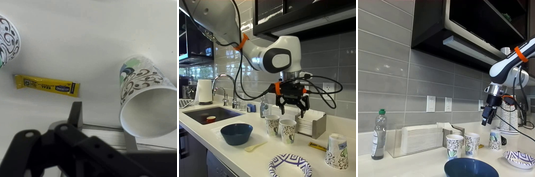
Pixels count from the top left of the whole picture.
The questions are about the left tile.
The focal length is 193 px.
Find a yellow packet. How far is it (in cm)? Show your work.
Position in the image: (47, 85)
Edges: (14, 80), (78, 90)
Span in pixels = √((78 - 14)² + (90 - 80)²) = 65 px
Actual span ≈ 11.3 cm
Depth = focal length × actual span / span in pixels = 193 × 11.3 / 65 = 33.6 cm
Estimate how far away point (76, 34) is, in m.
0.30
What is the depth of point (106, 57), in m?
0.33
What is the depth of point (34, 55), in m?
0.32
